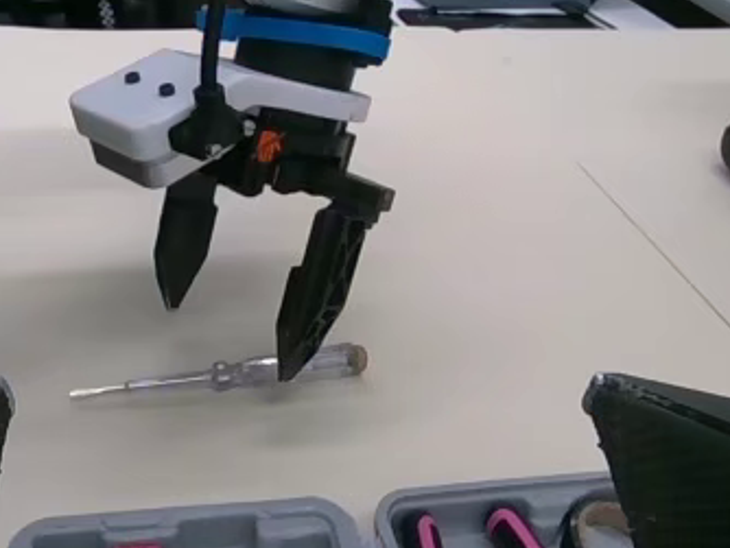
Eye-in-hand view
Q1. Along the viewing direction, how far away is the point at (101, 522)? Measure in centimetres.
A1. 27.5 cm.

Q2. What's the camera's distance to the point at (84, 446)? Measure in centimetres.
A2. 33.4 cm.

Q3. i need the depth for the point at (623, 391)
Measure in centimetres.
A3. 10.1 cm.

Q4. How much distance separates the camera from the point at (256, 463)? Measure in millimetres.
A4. 345 mm.

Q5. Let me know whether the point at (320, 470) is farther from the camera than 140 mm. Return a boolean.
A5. True

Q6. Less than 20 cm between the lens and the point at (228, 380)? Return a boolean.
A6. False

